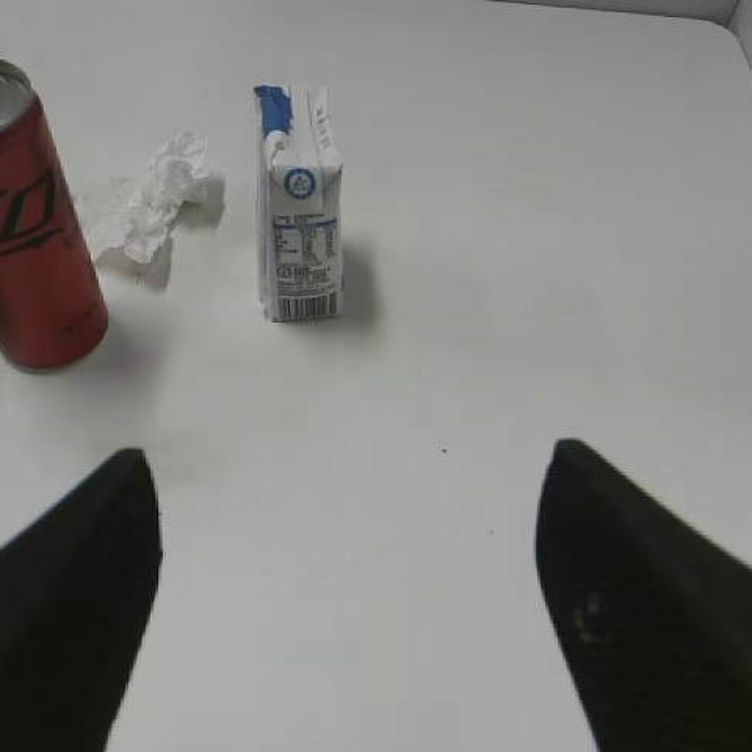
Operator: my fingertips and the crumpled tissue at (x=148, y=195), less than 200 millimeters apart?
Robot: No.
